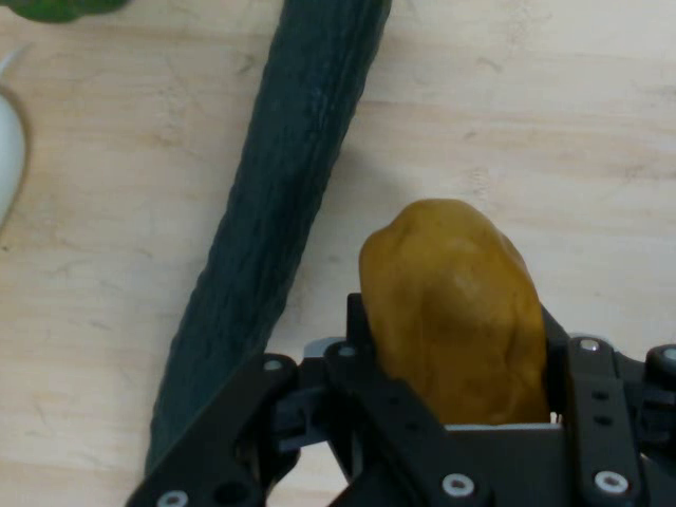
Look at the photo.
further back: the potato located at column 454, row 307 or the cucumber located at column 285, row 212:
The cucumber
further back: the surface at column 286, row 389 or the surface at column 154, row 266:
The surface at column 154, row 266
the board located at column 560, row 117 depth:
26 cm
estimated 3D distance, the board located at column 560, row 117 to the cucumber located at column 285, row 212:
12 cm
the surface at column 456, row 97 camera distance:
26 cm
the surface at column 1, row 442 camera distance:
28 cm
the surface at column 649, row 254 depth from viewpoint:
26 cm
